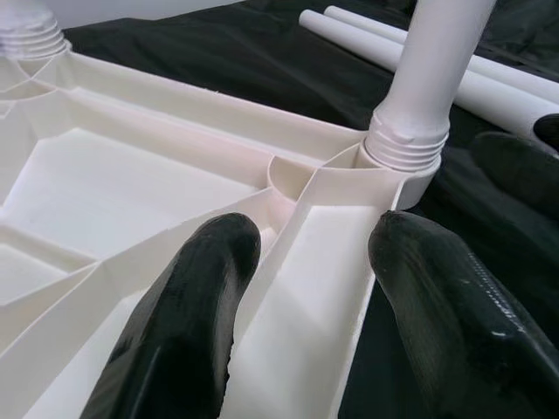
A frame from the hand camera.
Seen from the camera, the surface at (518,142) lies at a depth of 15 centimeters.
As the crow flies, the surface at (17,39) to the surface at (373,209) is 33 centimeters.
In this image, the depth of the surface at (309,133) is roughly 25 centimeters.
